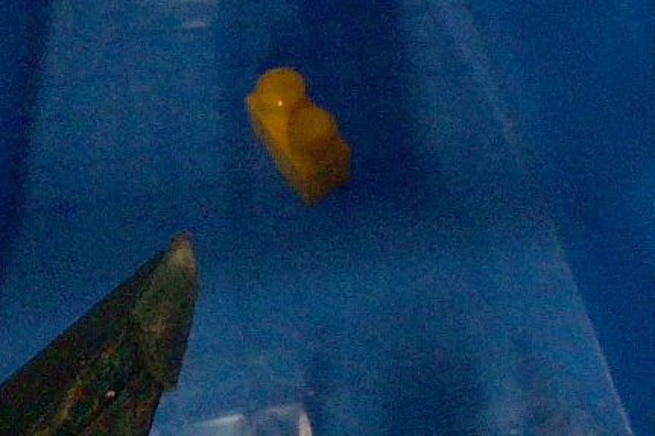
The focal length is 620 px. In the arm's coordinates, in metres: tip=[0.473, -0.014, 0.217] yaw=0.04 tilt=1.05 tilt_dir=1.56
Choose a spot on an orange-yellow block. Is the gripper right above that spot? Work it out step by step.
Orange-yellow block: pixel (297, 129)
Spot straight below the gripper: (378, 418)
Gap right in the image ≈ -0.045 m
Gap up in the image ≈ 0.142 m
Image right, in the arm's axes = (cos(yaw), sin(yaw)) = (cos(0.04), sin(0.04)) = (0.999, 0.040)
Image up, in the arm's axes = (-sin(yaw), cos(yaw)) = (-0.040, 0.999)
Move = gap right * image right + gap up * image up = -0.045 * (0.999, 0.040) + 0.142 * (-0.040, 0.999) = (-0.051, 0.140) m
Target = tip + move = (0.473, -0.014) + (-0.051, 0.140) = (0.422, 0.126) m
Distance to move = sqrt((-0.051)^2 + 0.140^2) = 0.149 m
Lined up (within 0.02 m)? 0.149 >= 0.02, so no
